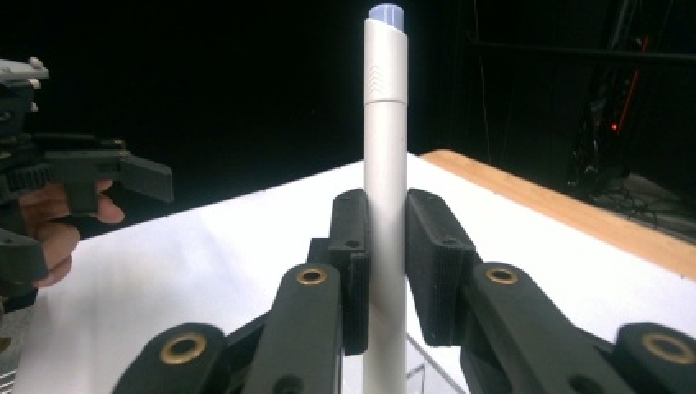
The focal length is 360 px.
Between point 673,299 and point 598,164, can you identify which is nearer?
point 673,299

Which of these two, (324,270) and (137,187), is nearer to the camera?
(324,270)

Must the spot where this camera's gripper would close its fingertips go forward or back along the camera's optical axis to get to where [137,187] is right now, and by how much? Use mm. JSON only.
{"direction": "forward", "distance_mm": 151}

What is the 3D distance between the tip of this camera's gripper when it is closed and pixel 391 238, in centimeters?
2.4

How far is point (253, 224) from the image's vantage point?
0.437m

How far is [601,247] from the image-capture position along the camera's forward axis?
0.358m

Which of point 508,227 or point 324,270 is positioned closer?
point 324,270

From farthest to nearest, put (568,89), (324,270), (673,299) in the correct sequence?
(568,89)
(673,299)
(324,270)

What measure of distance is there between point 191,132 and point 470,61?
103.0 centimetres

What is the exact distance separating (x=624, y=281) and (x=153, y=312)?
0.417 m

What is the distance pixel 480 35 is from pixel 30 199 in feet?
4.889

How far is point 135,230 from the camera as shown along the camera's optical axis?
0.428 metres

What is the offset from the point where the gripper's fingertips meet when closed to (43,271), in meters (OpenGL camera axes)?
(-0.158, -0.030, -0.061)

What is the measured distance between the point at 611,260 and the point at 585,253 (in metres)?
0.022

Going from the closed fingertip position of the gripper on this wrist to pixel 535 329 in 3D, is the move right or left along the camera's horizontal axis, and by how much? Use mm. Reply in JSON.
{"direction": "right", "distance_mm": 20}

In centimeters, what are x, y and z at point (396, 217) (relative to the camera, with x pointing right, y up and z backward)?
(1.2, -0.5, -8.9)

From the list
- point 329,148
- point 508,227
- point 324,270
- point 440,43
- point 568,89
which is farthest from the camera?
point 568,89

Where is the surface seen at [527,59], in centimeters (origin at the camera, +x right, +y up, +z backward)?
(58.4, 44.4, -115.0)

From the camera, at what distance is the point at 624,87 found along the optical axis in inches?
66.43

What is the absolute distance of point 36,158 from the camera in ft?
0.770

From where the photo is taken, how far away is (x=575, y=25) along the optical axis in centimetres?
142.7

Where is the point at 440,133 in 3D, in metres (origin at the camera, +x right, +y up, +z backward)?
(0.359, 0.242, -1.376)

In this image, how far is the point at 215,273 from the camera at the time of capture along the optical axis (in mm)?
356

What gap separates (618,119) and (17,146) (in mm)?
2181

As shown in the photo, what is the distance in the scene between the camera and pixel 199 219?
0.449 meters

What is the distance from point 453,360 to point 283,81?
0.814 meters

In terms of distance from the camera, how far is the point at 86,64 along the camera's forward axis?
0.680 metres
